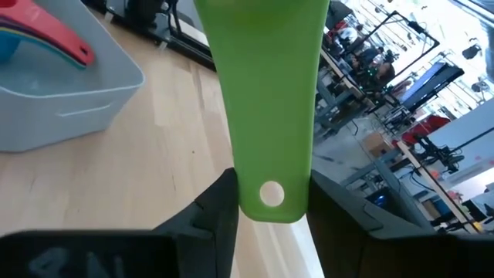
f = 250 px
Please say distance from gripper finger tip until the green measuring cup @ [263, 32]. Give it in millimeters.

61 mm

